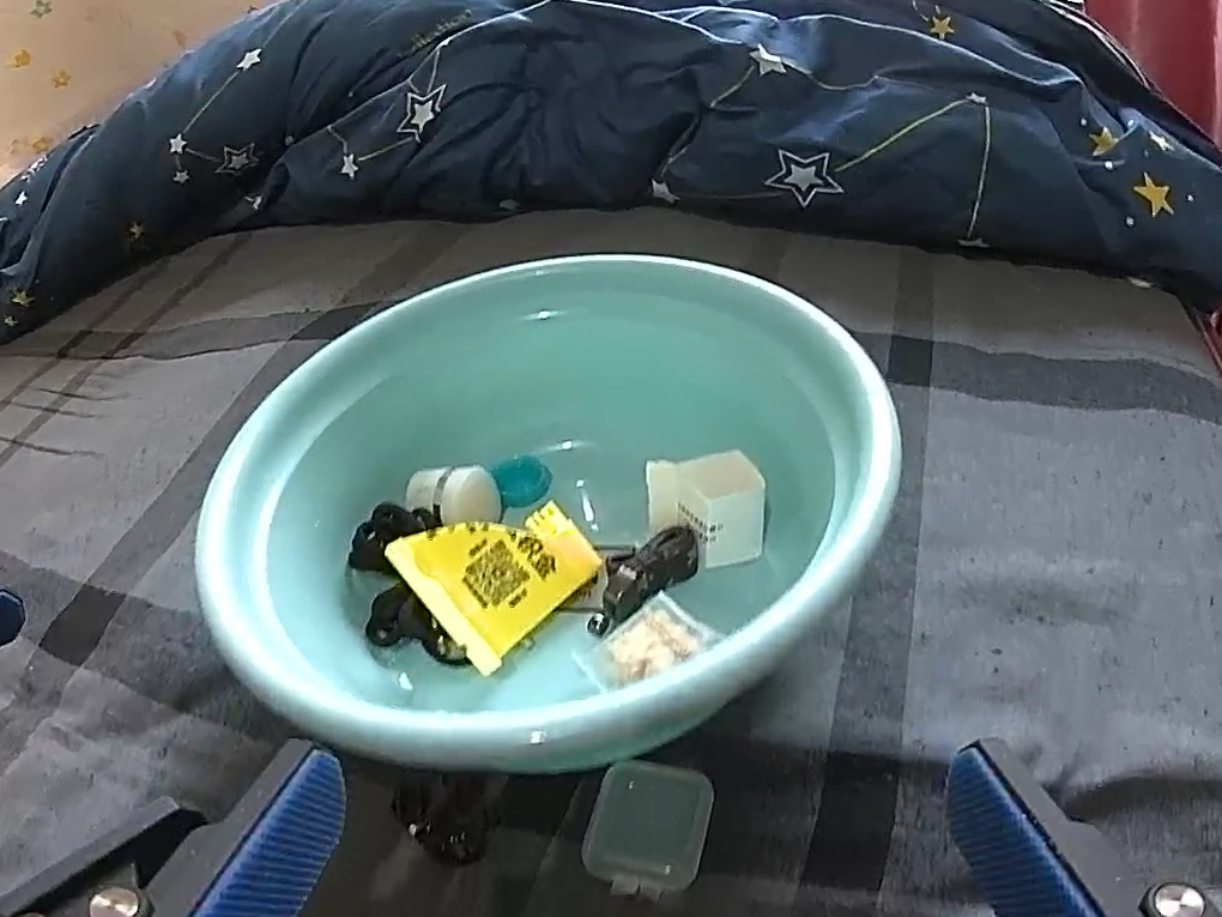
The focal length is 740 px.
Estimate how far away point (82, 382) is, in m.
0.552
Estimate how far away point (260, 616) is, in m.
0.232
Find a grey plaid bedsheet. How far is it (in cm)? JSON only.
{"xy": [1023, 543], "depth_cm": 31.9}
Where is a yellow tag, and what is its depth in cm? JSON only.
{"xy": [490, 585], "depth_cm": 30.3}
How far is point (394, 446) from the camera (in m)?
0.353
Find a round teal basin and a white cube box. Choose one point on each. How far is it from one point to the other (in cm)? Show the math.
Round teal basin: at (820, 375), depth ≈ 29.0 cm
White cube box: at (712, 505), depth ≈ 30.7 cm
Gap across the image ≈ 6.8 cm
Depth gap = 30.7 - 29.0 = 1.7 cm
Total distance = √(gap across the image² + depth gap²) = √(6.8² + 1.7²) = 7.0 cm
